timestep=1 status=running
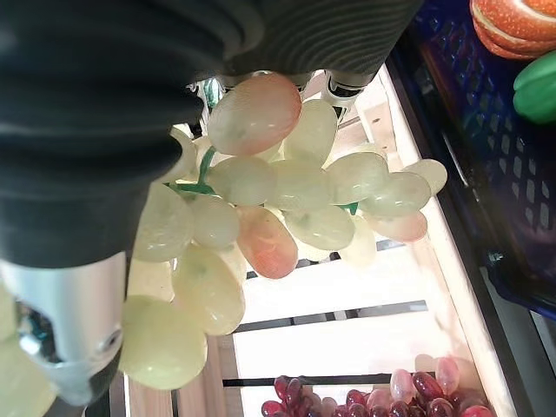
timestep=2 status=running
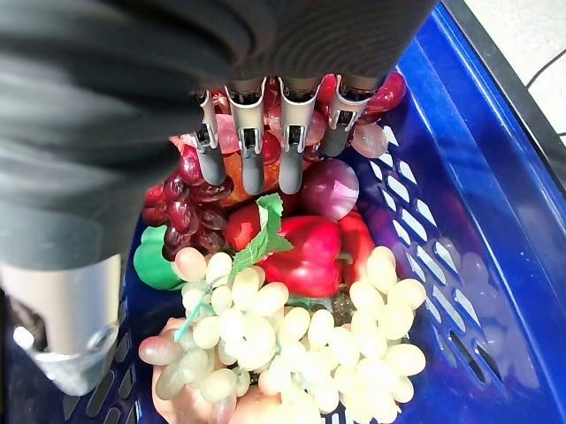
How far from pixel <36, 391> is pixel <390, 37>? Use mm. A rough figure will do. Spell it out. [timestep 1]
one hundred forty-three millimetres

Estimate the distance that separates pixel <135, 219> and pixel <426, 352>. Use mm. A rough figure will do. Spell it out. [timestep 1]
three hundred sixty-one millimetres

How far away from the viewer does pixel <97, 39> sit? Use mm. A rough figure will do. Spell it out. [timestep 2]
thirty-seven millimetres

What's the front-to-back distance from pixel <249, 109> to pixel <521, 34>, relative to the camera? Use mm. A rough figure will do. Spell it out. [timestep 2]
four hundred fifty-five millimetres

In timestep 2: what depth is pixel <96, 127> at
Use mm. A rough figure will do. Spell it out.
forty-three millimetres

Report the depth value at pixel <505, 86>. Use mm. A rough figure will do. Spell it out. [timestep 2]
one hundred thirty-seven millimetres

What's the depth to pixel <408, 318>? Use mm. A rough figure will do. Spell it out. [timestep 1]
three hundred twenty-eight millimetres

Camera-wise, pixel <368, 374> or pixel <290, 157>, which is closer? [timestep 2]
pixel <290, 157>

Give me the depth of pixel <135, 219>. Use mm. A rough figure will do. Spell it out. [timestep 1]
sixty-one millimetres

